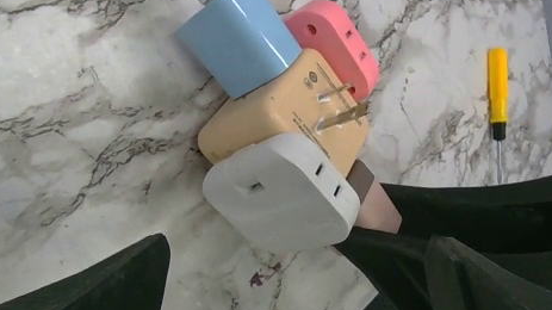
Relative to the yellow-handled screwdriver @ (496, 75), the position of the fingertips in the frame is lower.
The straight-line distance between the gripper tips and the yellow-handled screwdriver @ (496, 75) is 42.7 centimetres.
